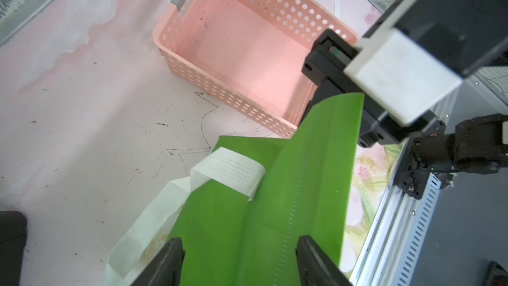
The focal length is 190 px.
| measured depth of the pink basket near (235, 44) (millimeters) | 371 |
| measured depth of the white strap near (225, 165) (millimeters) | 147 |
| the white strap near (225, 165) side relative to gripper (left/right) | left |
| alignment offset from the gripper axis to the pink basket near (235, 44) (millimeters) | left 9; up 80 |
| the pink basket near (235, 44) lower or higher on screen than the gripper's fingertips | higher |
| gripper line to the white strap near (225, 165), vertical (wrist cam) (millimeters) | up 5 |
